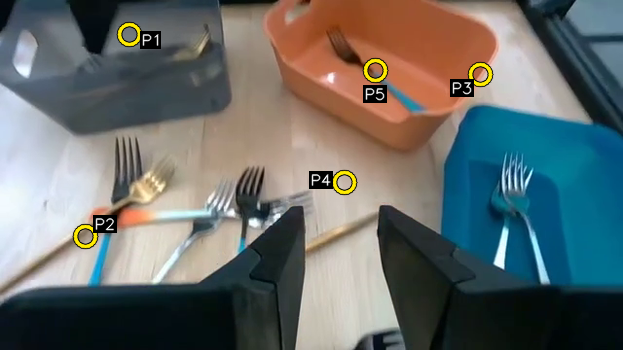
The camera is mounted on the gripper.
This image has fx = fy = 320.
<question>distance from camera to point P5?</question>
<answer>Roughly 37.8 cm.</answer>
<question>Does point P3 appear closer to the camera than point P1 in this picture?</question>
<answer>yep</answer>
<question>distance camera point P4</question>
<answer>It's 30.9 cm away.</answer>
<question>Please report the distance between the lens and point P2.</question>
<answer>27.9 cm, roughly.</answer>
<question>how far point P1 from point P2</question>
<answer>approx 24.7 cm</answer>
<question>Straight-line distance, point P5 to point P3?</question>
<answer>Best guess: 12.8 cm.</answer>
